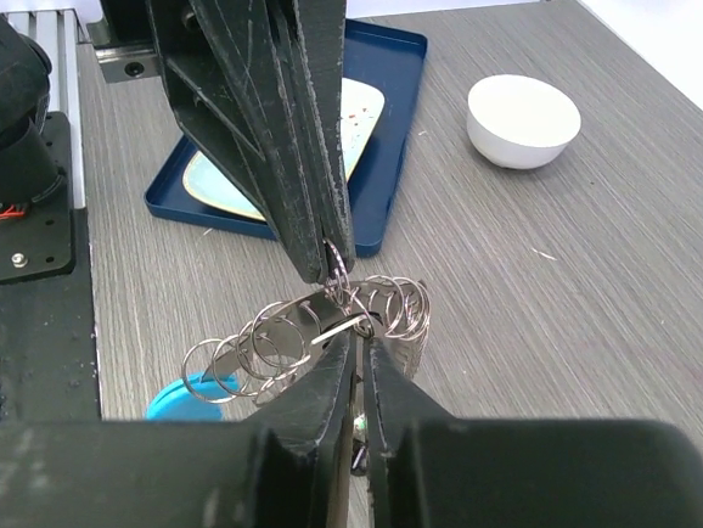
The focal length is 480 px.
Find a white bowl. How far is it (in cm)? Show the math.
Location: (522, 121)
Edges: (467, 121), (580, 121)
Size in pixels = 580 − 467 = 113 px
True size ≈ 11.0 cm
Depth = focal length × true size ÷ size in pixels = 480 × 11.0 ÷ 113 = 46.7 cm
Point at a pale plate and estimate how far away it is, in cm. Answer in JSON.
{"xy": [206, 183], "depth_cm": 41.1}
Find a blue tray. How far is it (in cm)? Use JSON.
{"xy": [383, 57], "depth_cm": 57.7}
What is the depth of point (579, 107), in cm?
56.0
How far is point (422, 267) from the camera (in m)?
0.406
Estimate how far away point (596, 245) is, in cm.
43.8
